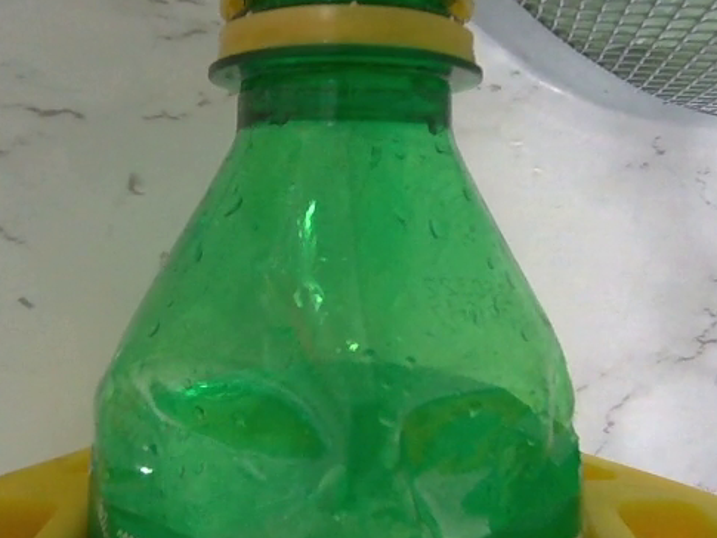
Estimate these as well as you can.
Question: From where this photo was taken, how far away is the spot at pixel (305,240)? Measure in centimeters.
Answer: 6.2 centimeters

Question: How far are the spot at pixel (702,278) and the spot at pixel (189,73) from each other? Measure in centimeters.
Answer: 12.9 centimeters

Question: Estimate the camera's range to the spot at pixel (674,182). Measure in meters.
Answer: 0.140 meters

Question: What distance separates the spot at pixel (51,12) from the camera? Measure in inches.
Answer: 3.6 inches

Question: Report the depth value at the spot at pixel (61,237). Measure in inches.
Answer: 3.8 inches

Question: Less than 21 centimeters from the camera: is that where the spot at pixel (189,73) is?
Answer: yes

